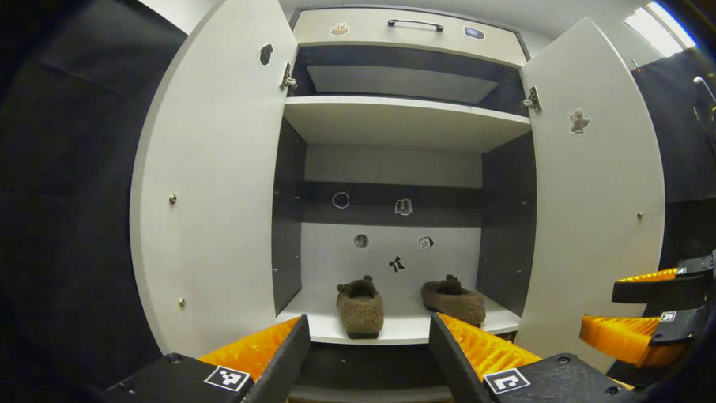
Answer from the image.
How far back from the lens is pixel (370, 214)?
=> around 63 cm
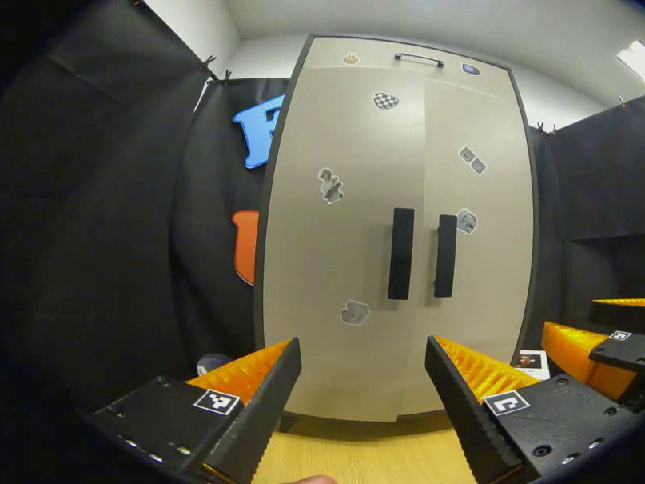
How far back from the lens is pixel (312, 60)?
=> around 41 cm
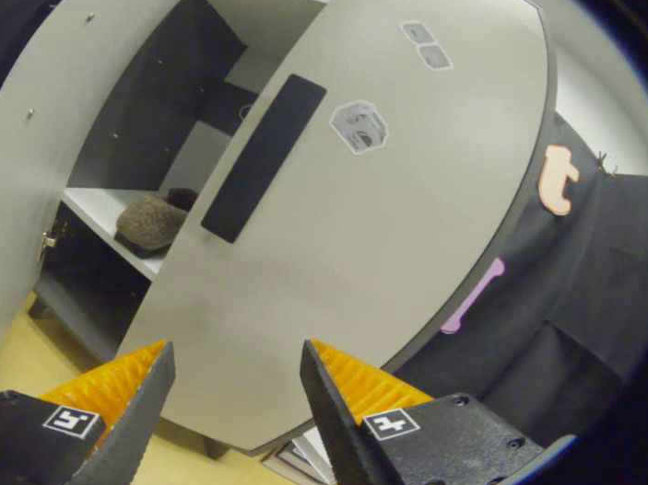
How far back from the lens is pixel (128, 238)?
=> around 29 cm
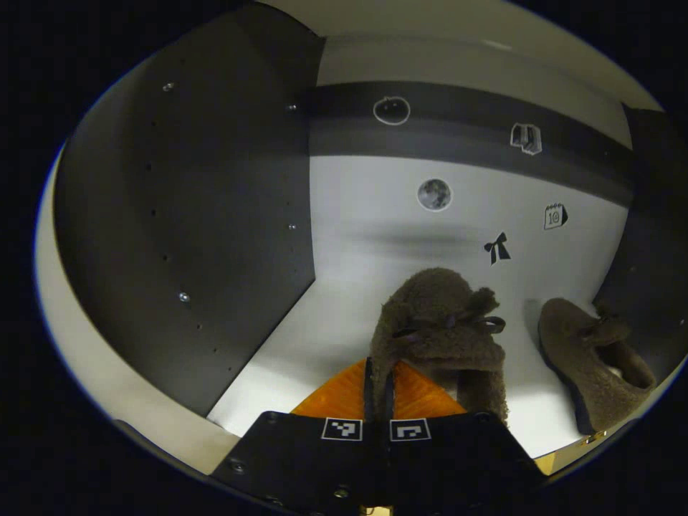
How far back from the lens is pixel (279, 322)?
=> around 25 cm
